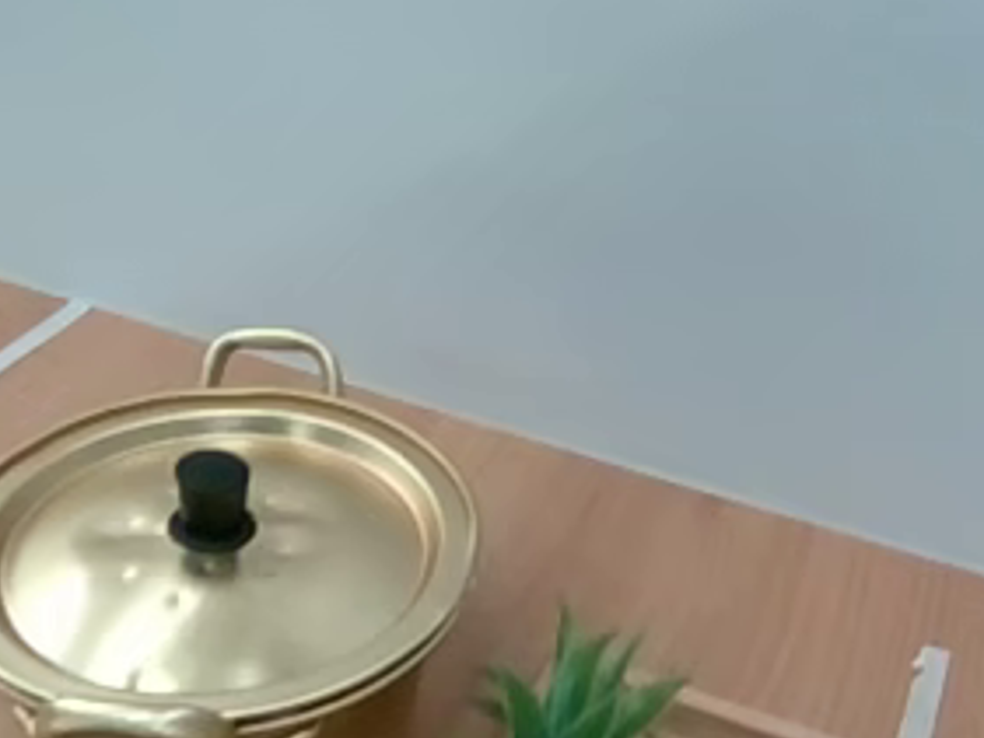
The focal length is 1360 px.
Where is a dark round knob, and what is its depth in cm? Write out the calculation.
Pixel: (211, 519)
Edge pixels: (211, 449), (211, 550)
Apparent size = 550 − 449 = 101 px
True size ≈ 3.3 cm
Distance from the camera = focal length × true size ÷ apparent size = 1360 × 3.3 ÷ 101 = 44.4 cm
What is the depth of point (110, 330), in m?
0.67
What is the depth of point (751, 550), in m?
0.59
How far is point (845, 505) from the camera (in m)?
0.60
